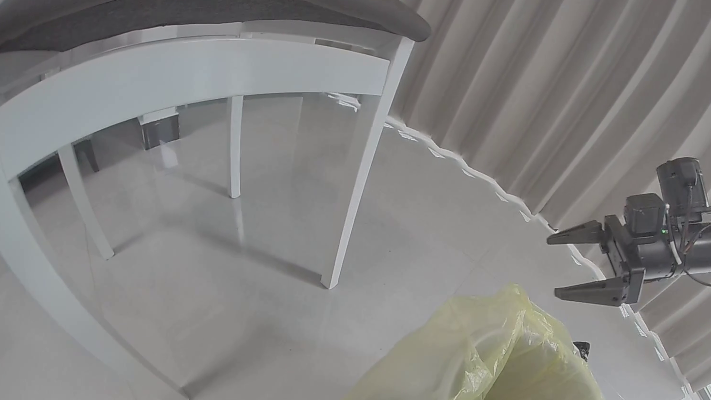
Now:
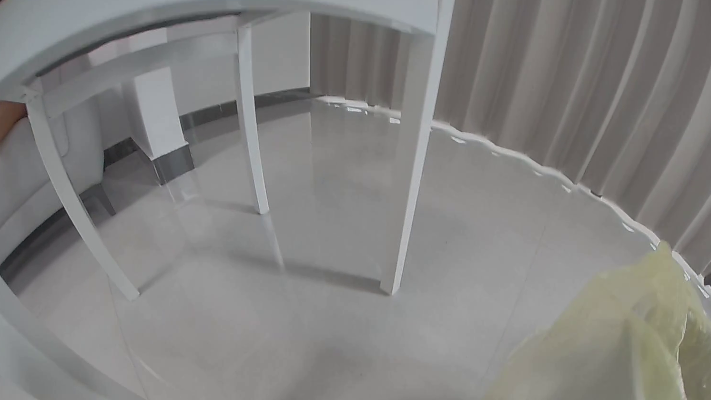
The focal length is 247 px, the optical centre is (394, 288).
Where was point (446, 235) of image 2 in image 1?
[391, 244]
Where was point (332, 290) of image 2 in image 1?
[280, 277]
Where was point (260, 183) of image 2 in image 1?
[236, 170]
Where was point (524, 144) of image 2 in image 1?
[494, 170]
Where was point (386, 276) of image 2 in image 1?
[326, 272]
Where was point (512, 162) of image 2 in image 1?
[480, 185]
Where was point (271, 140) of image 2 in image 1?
[257, 123]
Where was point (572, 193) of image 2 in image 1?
[529, 222]
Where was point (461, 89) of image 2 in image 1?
[447, 106]
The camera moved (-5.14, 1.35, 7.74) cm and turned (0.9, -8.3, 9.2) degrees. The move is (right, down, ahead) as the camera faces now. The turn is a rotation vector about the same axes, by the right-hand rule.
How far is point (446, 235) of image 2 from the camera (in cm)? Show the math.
Match in image 1: (391, 244)
Lens distortion: small
With the camera's turn undone = (391, 244) rotated by (-0.9, 8.3, -9.2) degrees = (420, 246)
Parallax in x = 420 - 446 = -26 px
Pixels from centre = 420 - 394 = 26 px
Depth = (focal length * move right - pixels from centre * move ahead) / parallax = (247 * (-5.14) - 26 * 7.74) / (-26) = (-1269.58 - 201.24) / (-26) = -1470.82 / (-26) = 56.6 cm
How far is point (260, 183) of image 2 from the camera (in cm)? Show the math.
Match in image 1: (236, 170)
Lens distortion: too large to triangulate
Depth ≈ 48.1 cm
